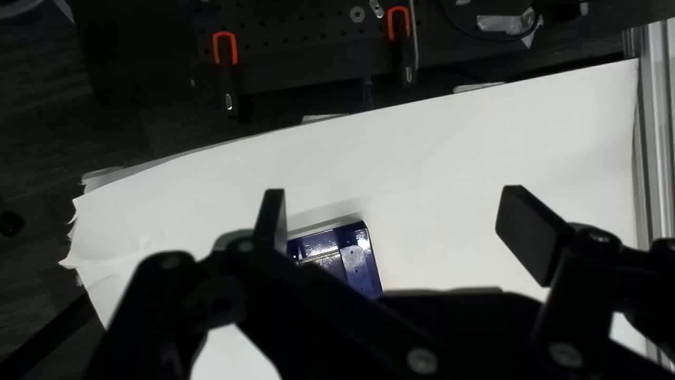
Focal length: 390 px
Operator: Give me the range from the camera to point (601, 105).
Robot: Maybe 17.4 in.
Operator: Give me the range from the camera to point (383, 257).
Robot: Maybe 19.3 in.
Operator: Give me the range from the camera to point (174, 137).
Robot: Maybe 49.2 in.
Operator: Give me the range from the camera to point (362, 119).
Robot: Maybe 17.4 in.
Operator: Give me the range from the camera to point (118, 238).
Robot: Maybe 18.2 in.
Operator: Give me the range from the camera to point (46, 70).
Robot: Maybe 47.7 in.
